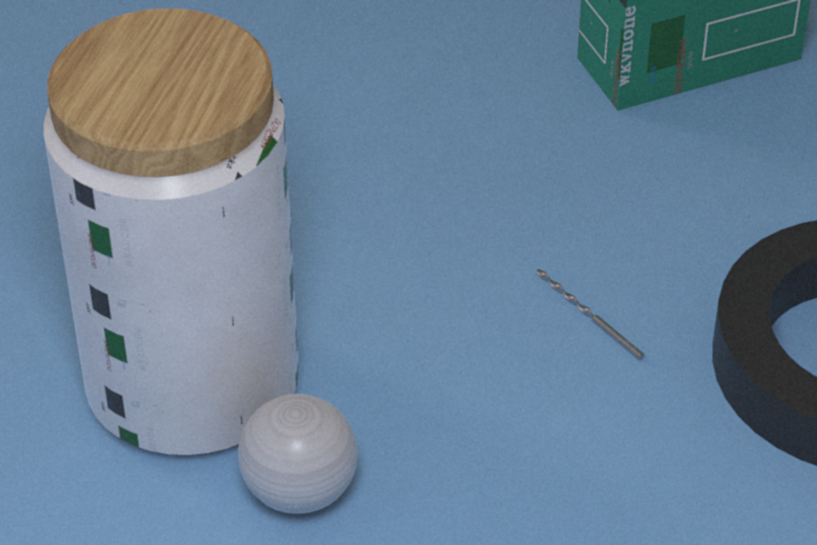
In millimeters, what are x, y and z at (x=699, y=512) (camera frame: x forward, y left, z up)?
(763, -105, -87)

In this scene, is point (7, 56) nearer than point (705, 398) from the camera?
No

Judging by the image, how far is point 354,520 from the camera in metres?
0.760

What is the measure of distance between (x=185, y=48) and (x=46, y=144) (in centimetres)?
5.7

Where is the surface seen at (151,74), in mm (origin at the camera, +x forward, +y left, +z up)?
(701, 85, 66)

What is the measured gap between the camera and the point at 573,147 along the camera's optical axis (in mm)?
907

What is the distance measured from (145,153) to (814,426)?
0.870 feet

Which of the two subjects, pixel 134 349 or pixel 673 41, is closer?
pixel 134 349

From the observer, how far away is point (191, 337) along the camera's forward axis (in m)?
0.733

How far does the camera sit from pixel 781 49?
940 millimetres

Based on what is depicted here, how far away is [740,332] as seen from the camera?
2.605 feet

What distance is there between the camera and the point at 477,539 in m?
0.754

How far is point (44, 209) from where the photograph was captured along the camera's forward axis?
88.0 cm

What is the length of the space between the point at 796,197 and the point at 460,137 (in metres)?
0.145

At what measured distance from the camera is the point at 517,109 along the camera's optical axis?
3.038 ft

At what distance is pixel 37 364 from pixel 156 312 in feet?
0.366

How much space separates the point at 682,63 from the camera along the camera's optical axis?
36.23 inches

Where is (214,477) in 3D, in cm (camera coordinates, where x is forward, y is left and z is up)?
(77.5, 7.2, -7.5)

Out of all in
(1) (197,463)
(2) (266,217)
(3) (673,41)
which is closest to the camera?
(2) (266,217)

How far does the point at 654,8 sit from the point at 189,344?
0.276 metres

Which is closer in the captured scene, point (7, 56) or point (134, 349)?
point (134, 349)

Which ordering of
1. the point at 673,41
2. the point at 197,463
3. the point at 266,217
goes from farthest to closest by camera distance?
1. the point at 673,41
2. the point at 197,463
3. the point at 266,217

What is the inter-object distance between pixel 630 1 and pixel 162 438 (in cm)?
27.7
